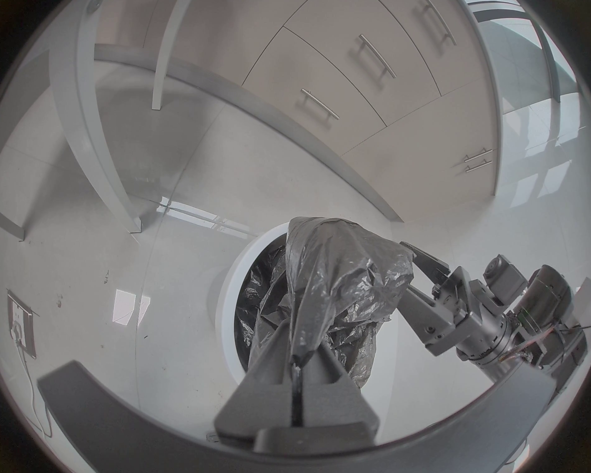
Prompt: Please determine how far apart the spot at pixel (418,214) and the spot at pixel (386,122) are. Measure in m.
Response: 0.745 metres.

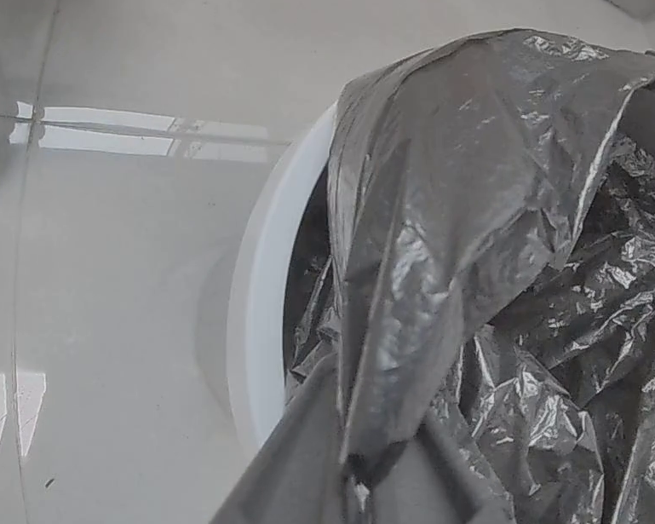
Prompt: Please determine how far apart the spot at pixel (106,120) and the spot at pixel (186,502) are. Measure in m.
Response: 0.309 metres.

